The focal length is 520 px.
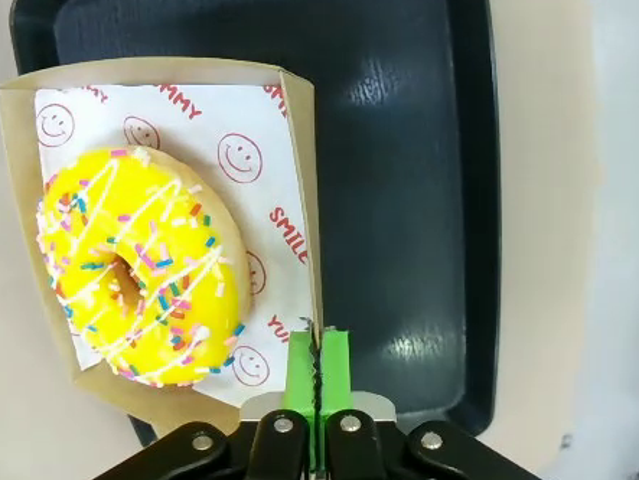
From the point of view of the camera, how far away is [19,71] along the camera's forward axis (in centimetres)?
27.7

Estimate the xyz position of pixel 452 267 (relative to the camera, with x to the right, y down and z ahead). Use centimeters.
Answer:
(9.2, 1.9, 35.5)

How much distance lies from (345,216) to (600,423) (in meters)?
1.675

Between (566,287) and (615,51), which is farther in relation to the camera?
(615,51)

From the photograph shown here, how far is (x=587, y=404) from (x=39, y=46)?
1.750 metres

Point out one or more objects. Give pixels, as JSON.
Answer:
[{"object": "yellow donut", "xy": [143, 263]}, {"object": "carried box", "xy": [157, 74]}]

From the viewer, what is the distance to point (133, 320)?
0.544 feet

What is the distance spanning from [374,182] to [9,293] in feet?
0.998

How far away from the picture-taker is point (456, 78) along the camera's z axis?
0.994 feet

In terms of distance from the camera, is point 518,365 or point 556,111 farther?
point 518,365

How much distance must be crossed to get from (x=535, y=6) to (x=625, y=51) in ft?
3.299

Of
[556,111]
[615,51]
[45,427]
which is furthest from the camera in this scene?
[615,51]

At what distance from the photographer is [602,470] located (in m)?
1.670

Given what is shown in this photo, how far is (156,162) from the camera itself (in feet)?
0.504

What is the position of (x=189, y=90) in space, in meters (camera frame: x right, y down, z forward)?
(-0.040, -0.047, 0.155)

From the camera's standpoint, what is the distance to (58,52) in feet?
0.973

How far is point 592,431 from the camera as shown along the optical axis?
156.7cm

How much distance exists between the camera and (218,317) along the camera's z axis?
0.159 metres
